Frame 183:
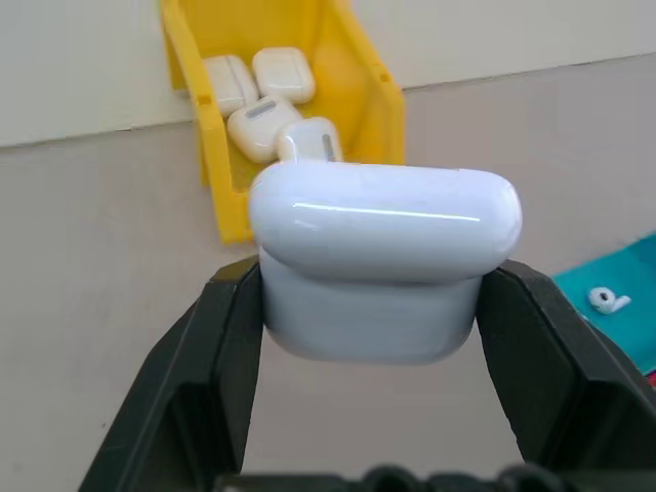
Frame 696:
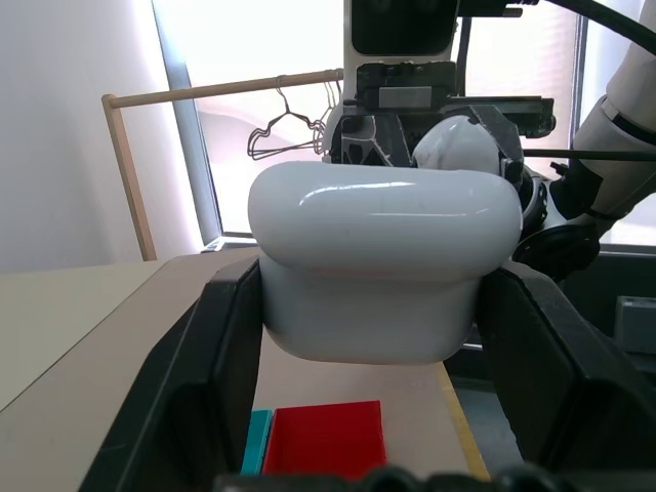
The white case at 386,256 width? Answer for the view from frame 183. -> 4.6 centimeters
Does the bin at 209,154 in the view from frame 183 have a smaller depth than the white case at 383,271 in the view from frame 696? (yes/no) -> no
